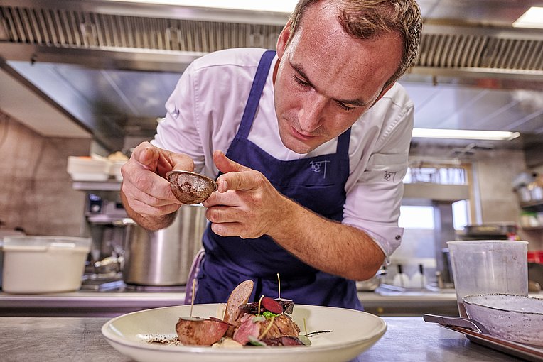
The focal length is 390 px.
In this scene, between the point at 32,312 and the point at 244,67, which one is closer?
the point at 244,67

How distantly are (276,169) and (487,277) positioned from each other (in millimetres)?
699

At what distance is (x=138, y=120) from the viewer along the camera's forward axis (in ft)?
17.3

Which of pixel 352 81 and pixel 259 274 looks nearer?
pixel 352 81

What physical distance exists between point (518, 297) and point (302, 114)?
2.17ft

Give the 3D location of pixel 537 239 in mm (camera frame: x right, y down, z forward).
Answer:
(4246, 935, 6211)

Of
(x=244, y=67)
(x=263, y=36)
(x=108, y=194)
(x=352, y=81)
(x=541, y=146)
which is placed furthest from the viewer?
(x=541, y=146)

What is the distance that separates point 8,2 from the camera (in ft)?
7.66

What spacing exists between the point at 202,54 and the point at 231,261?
1769 mm

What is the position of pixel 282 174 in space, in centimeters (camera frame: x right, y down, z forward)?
(4, -2, 134)

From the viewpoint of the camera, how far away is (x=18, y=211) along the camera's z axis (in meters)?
4.89

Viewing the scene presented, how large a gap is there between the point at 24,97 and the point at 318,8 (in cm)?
409

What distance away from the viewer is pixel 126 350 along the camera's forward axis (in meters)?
0.54

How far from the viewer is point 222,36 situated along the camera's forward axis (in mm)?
2660

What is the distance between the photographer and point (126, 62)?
105 inches

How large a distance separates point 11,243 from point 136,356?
213 centimetres

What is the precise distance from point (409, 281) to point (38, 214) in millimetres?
4553

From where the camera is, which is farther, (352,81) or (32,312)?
(32,312)

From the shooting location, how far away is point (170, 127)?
1407 millimetres

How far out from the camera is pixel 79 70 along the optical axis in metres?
3.90

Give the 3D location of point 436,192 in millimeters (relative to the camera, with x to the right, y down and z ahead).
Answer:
(1425, 102, 3371)

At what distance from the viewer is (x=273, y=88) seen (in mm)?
1352

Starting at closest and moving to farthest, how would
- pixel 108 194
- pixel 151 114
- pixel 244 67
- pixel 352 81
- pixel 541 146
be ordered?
pixel 352 81
pixel 244 67
pixel 108 194
pixel 151 114
pixel 541 146
